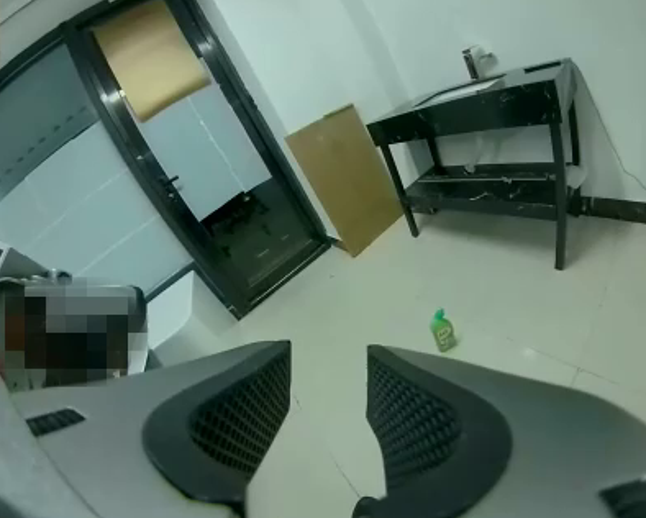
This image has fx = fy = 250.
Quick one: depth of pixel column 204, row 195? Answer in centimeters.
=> Around 158.5 centimeters.
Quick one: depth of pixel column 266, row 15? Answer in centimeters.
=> Around 110.8 centimeters.
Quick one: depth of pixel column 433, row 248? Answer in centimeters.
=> Around 145.7 centimeters.
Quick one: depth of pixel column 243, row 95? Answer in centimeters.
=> Around 148.4 centimeters.
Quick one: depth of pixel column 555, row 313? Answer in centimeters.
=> Around 75.7 centimeters.
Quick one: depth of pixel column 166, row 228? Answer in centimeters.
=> Around 152.1 centimeters.
